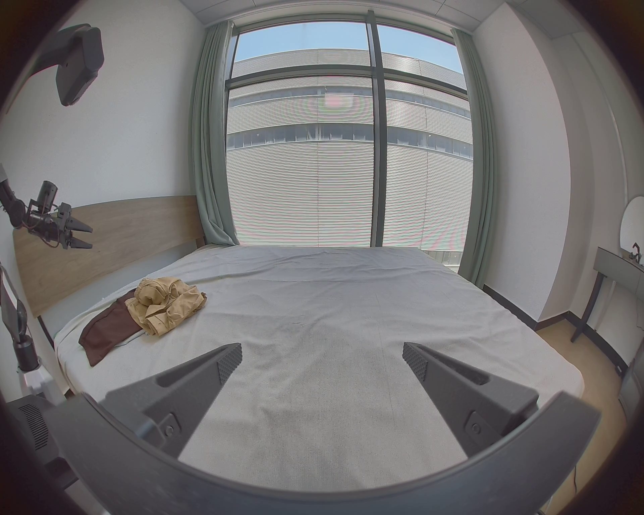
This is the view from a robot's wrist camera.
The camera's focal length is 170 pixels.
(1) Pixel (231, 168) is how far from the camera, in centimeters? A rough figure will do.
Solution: 134 cm
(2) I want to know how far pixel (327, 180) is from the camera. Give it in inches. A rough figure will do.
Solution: 56 in
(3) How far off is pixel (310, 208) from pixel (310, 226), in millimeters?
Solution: 155 mm
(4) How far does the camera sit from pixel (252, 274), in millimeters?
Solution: 882 mm
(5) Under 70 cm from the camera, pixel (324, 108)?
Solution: no
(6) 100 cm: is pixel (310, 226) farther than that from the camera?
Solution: yes
